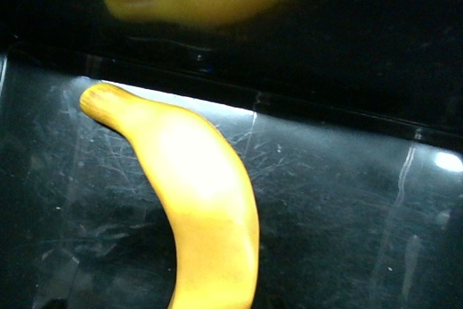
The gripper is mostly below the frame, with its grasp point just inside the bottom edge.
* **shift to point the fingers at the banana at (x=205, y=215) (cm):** right: 1.6, up: 4.9
